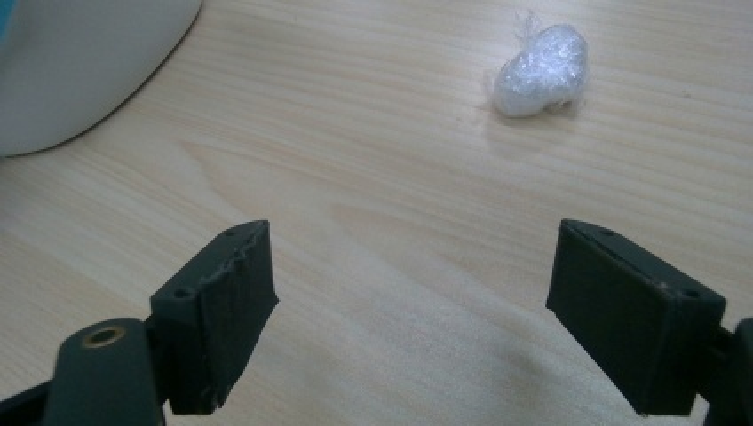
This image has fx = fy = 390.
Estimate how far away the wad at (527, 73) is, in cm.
16.2
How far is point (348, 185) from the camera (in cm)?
16.2
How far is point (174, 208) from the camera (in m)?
0.163
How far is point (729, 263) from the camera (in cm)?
13.2
